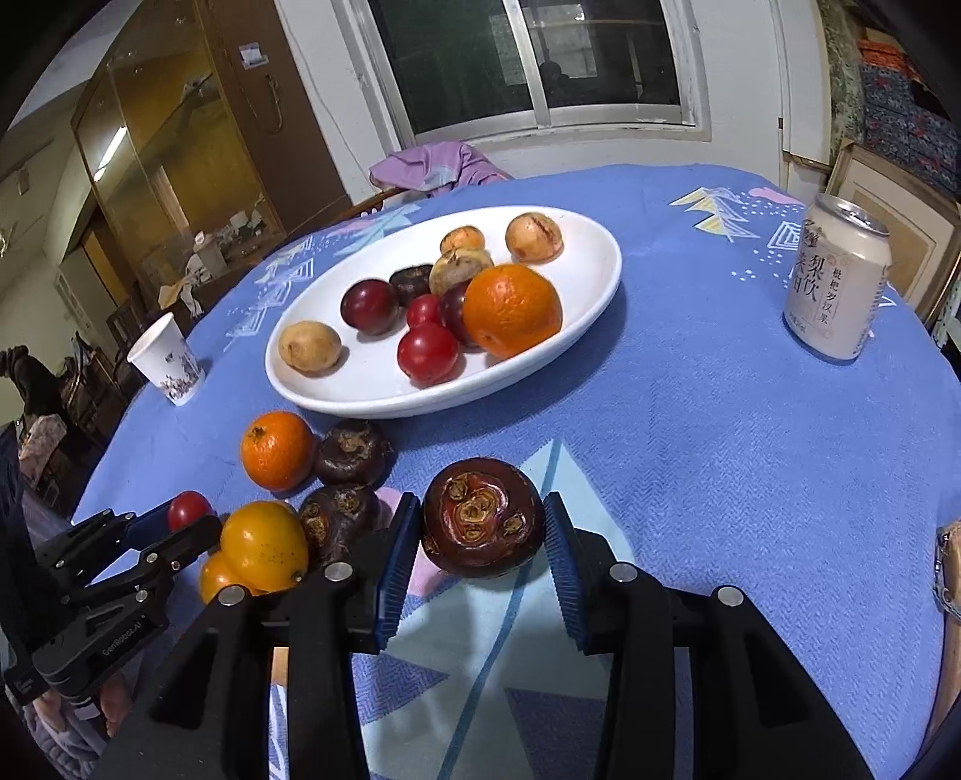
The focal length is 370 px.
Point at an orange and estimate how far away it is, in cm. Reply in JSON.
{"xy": [512, 307], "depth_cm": 15.4}
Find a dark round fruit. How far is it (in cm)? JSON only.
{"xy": [485, 521], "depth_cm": 10.9}
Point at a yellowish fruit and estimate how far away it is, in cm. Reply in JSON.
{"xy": [262, 540], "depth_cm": 11.4}
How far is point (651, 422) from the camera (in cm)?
16.3
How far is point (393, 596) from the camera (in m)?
0.077
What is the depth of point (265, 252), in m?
0.937
